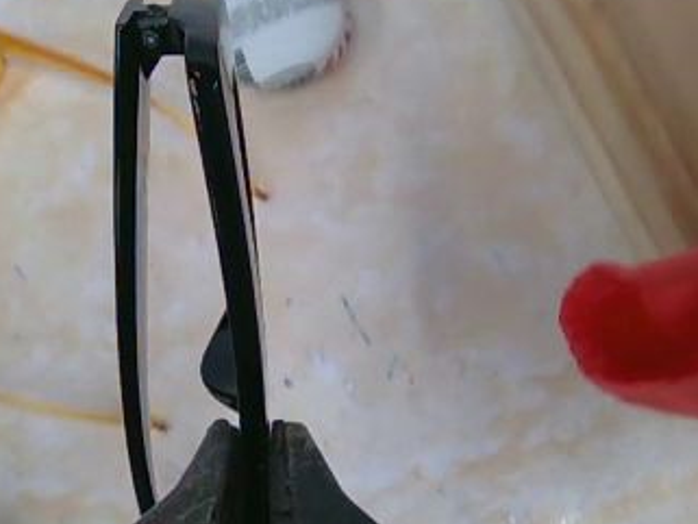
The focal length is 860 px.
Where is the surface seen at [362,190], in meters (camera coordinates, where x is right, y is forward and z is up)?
(0.005, 0.380, 0.031)

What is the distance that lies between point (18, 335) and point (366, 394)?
0.512ft

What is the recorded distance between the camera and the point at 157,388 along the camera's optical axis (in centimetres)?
36.0

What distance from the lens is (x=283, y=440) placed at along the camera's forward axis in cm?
13.0

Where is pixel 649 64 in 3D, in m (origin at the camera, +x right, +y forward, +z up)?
(0.130, 0.387, 0.086)

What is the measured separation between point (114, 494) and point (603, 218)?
0.238 meters

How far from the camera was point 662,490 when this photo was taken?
13.47 inches

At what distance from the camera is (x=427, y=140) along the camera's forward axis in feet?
1.265

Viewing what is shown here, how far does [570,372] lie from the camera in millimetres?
356

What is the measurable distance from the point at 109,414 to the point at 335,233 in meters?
0.125

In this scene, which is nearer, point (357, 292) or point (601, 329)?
point (601, 329)

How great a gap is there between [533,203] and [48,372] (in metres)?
0.223

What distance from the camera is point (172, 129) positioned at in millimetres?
391

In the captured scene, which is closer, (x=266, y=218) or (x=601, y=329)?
(x=601, y=329)

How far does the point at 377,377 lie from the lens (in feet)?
1.174

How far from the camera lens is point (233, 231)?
0.338ft

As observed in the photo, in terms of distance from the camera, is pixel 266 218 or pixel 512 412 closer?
pixel 512 412
